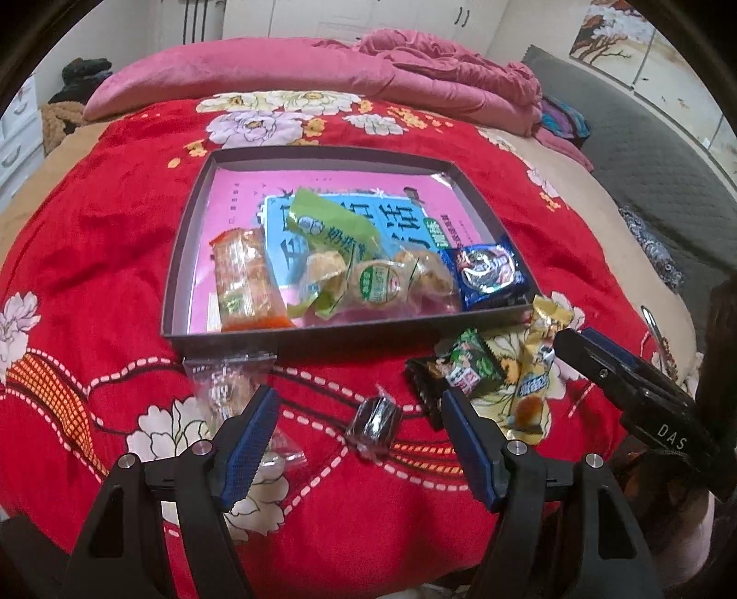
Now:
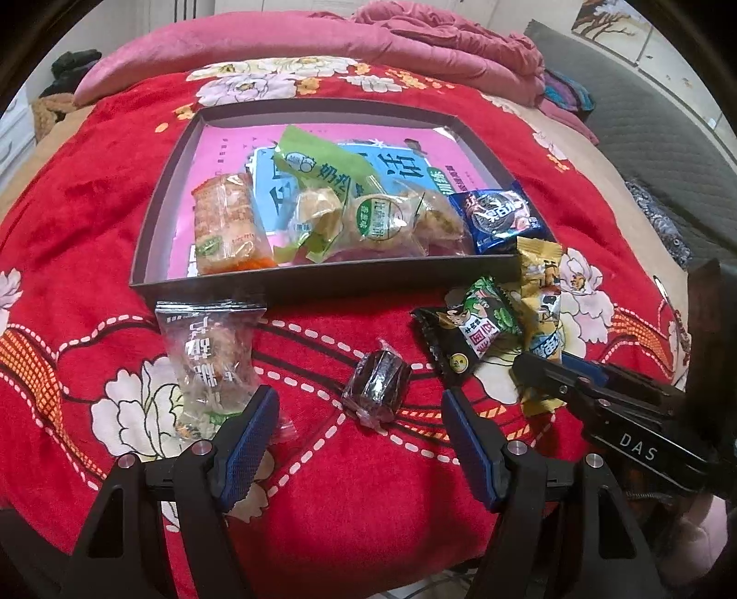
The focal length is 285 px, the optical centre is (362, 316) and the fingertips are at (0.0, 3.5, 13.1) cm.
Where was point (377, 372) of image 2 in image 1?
[375, 414]
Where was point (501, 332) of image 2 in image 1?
[481, 380]
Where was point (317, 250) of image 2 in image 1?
[325, 307]
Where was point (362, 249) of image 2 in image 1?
[364, 309]
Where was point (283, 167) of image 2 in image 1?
[294, 230]
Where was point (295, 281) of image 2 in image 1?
[306, 336]
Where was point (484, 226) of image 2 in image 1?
[472, 281]
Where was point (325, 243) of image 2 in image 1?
[332, 300]
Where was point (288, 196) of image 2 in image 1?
[297, 251]
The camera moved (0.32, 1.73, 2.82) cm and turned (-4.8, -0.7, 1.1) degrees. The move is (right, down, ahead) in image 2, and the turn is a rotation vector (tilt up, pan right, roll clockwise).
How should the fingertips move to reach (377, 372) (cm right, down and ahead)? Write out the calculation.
Match in image 1: (375, 414)
Lens distortion: too large to triangulate
Depth by eye: about 13.4 cm
Right of the camera = (x - centre x) * depth / focal length = (377 - 362) * 13.4 / 285 = 0.7 cm
Down from the camera = (y - centre y) * depth / focal length = (372 - 316) * 13.4 / 285 = 2.6 cm
From the fingertips = (right, down, depth) - fingertips = (0.7, 2.6, 13.4) - (0.0, 3.5, 13.1) = (0.7, -0.9, 0.3) cm
If I closed now, would that point be between the fingertips? maybe
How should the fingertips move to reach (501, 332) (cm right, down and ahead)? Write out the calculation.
Match in image 1: (481, 380)
Lens distortion: too large to triangulate
Depth by eye: about 15.0 cm
Right of the camera: about 8.0 cm
Down from the camera: about 0.9 cm
From the fingertips = (right, down, depth) - fingertips = (8.0, 0.9, 15.0) - (0.0, 3.5, 13.1) = (8.0, -2.6, 1.9) cm
If I closed now, would that point be between the fingertips? no
